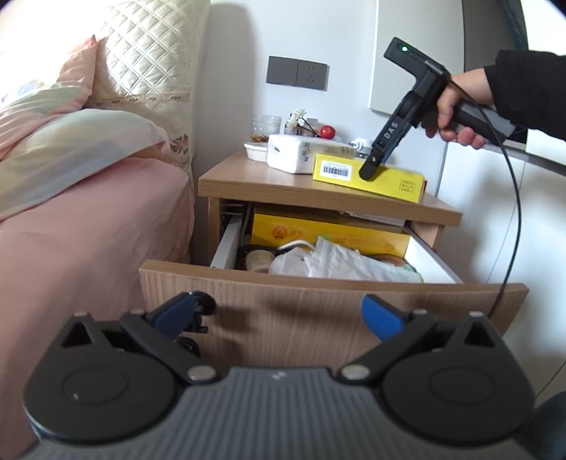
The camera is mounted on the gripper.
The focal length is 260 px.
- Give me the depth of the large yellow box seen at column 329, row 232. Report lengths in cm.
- Its depth is about 39.8 centimetres.
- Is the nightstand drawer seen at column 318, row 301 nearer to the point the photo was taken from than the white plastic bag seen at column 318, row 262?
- Yep.
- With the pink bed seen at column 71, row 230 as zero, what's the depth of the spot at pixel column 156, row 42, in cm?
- Just about 25.0 centimetres.
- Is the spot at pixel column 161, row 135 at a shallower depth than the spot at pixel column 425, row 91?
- Nope.
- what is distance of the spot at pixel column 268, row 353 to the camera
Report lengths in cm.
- Approximately 20.4 centimetres.
